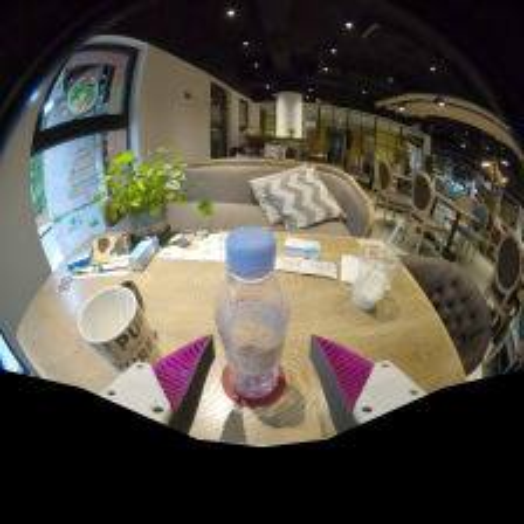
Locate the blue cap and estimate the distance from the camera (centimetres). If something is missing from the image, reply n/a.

251,242, 12 centimetres

